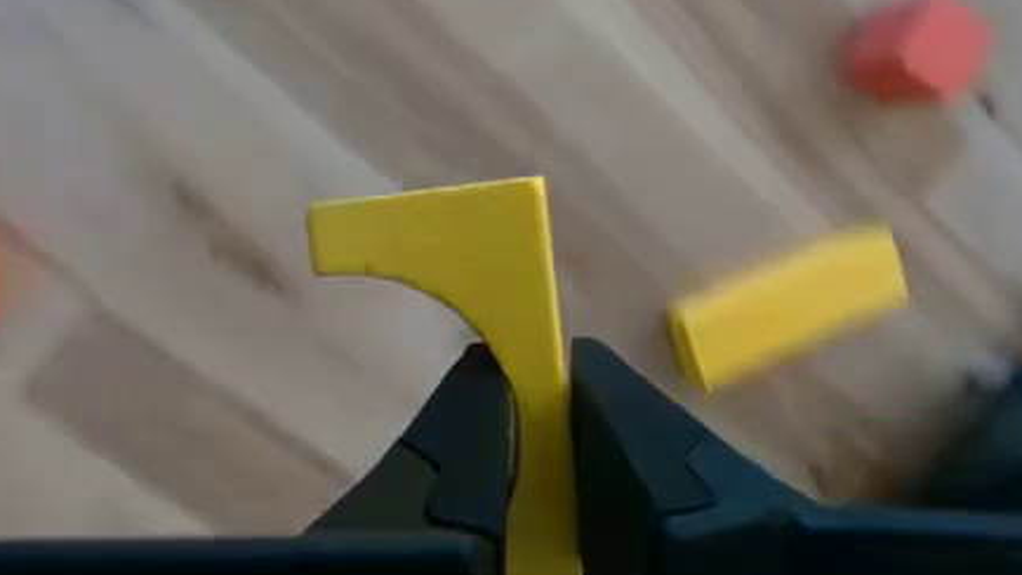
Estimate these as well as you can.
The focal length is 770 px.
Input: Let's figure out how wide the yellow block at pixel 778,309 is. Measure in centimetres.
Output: 3.4 centimetres
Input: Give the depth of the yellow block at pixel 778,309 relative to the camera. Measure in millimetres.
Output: 278 millimetres
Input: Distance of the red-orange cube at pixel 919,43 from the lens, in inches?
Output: 10.3 inches
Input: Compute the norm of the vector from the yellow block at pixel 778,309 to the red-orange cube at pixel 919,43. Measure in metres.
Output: 0.103 metres
